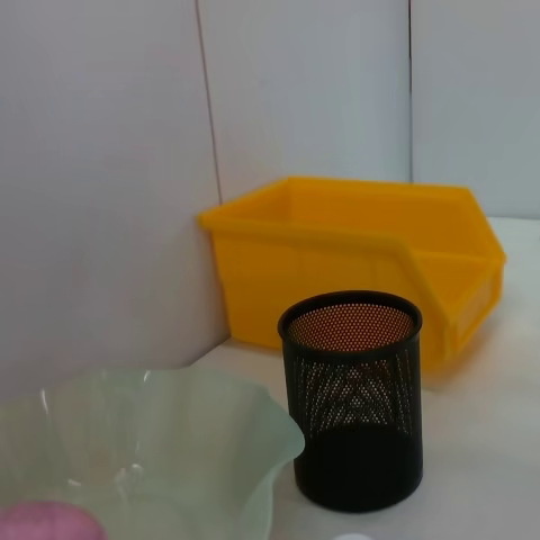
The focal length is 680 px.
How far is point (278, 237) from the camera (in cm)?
52.7
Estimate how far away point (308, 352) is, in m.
0.36
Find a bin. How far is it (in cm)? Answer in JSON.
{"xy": [372, 248], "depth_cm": 48.8}
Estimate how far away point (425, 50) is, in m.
0.87
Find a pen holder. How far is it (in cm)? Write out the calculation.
Pixel: (351, 416)
Edges: (350, 290), (350, 512)
Size in pixels = 512 − 290 = 222 px
True size ≈ 13.0 cm
Distance = focal length × true size / size in pixels = 680 × 13.0 / 222 = 39.8 cm
